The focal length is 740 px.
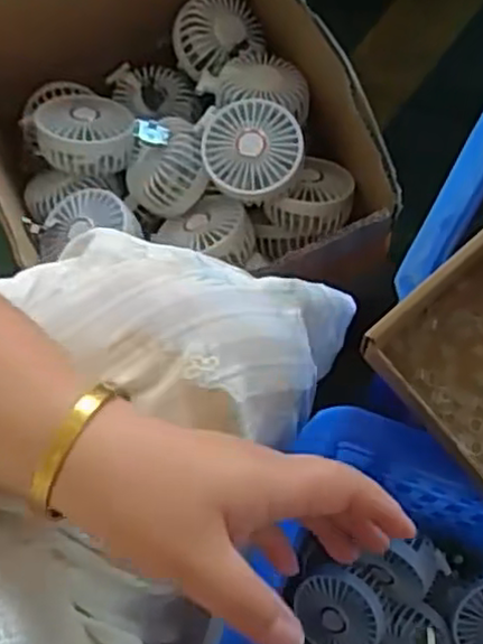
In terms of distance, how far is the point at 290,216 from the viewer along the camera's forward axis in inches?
28.15

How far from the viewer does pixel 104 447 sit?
0.967ft

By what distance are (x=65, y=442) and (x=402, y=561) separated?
422 millimetres

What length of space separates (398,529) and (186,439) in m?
0.10

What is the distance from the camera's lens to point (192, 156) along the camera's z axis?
69.1 centimetres

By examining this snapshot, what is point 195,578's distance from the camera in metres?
0.28

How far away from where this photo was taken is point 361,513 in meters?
0.31

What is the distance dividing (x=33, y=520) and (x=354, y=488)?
15.9 cm

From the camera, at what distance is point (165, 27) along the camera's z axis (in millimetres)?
773

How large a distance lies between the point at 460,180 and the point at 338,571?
366 mm

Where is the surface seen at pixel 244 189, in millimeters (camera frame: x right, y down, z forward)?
(6, -110, 660)

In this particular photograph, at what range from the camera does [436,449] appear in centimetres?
39.5

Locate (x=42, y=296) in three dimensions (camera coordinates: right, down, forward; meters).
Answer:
(-0.101, -0.011, 0.402)

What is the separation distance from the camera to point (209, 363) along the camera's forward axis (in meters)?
0.38

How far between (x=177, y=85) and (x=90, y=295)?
1.430ft

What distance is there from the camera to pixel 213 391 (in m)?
0.37

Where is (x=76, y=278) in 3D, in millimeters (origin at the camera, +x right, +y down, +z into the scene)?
(-84, -21, 407)
